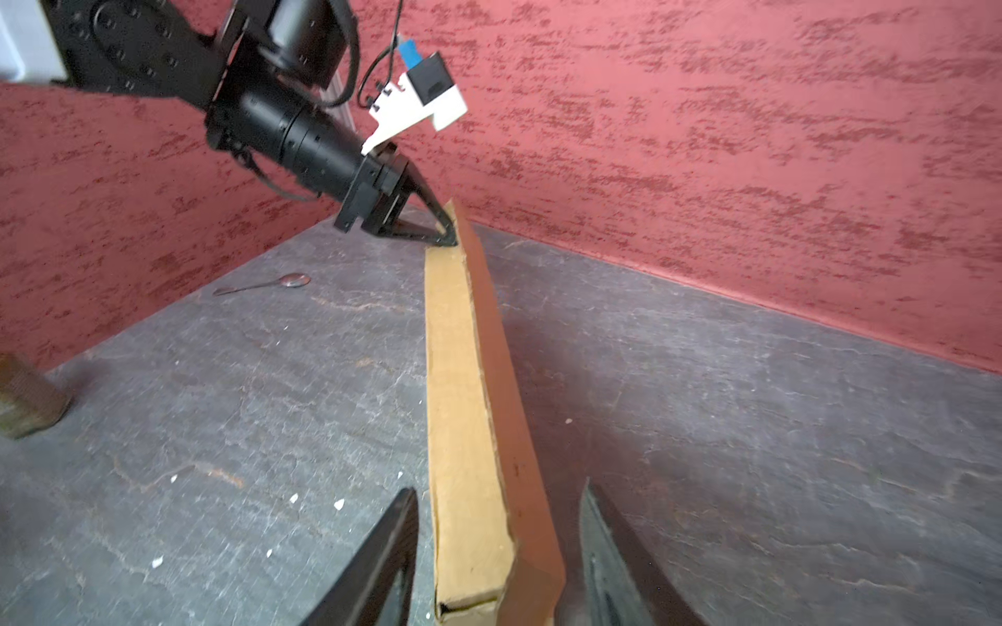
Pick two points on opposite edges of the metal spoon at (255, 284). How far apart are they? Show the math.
Physical span ≈ 16.8 cm
Endpoints: (215, 290), (310, 278)
Span in pixels = √((310 - 215)² + (290 - 278)²) = 96 px
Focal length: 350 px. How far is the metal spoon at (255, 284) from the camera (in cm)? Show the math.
Distance = focal length · physical span / span in pixels = 350 · 16.8 / 96 = 61.2 cm
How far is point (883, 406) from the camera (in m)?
0.362
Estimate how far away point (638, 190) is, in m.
0.513
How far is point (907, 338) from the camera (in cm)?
42.4
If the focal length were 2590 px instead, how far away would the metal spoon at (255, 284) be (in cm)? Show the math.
Distance = focal length · physical span / span in pixels = 2590 · 16.8 / 96 = 453.2 cm
